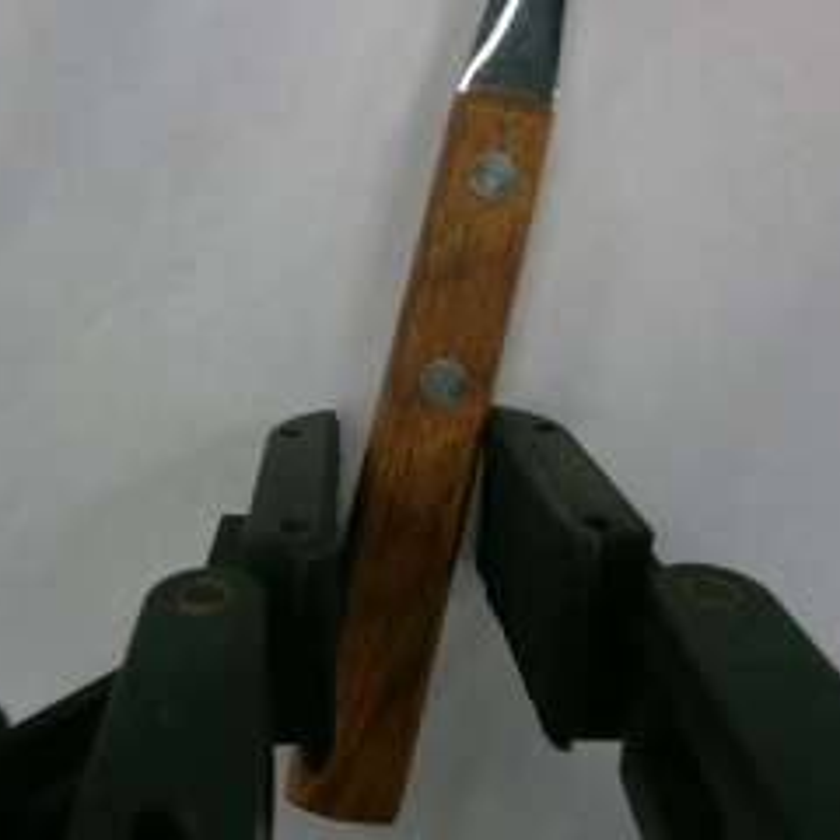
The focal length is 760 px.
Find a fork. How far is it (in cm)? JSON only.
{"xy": [439, 435], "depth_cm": 8.9}
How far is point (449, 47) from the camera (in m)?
0.108
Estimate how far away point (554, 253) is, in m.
0.108
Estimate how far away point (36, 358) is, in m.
0.110
